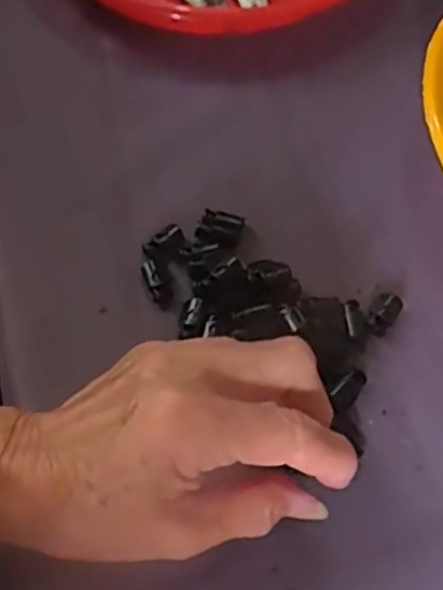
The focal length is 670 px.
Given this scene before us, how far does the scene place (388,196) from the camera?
37.0cm

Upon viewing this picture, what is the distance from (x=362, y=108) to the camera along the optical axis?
396 millimetres

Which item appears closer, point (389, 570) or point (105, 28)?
point (389, 570)

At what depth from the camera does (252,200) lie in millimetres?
357

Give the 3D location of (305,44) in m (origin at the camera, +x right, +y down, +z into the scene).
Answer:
(0.049, -0.149, 0.410)

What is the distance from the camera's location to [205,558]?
0.884ft

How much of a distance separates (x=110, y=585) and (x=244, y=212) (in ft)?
0.625

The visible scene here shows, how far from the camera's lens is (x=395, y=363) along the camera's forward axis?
0.322 m

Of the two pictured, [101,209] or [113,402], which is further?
[101,209]

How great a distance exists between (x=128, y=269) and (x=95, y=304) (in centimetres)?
2.4

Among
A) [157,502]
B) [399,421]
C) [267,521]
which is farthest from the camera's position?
[399,421]

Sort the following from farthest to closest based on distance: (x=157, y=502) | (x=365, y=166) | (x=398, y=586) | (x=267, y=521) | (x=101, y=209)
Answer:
1. (x=365, y=166)
2. (x=101, y=209)
3. (x=398, y=586)
4. (x=267, y=521)
5. (x=157, y=502)

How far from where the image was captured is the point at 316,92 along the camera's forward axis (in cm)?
39.7

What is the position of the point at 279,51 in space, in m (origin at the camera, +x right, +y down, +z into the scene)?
(0.033, -0.143, 0.403)

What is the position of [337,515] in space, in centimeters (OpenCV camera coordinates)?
(4.8, 9.3, 29.0)

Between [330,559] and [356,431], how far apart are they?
56 mm

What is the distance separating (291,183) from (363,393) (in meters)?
0.121

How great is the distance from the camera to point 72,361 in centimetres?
32.1

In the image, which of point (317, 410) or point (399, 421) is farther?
point (399, 421)

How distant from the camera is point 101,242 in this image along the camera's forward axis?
13.05 inches

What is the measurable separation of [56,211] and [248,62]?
14.6 cm

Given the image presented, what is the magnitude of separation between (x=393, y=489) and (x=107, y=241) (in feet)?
0.573

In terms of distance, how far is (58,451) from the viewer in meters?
0.232
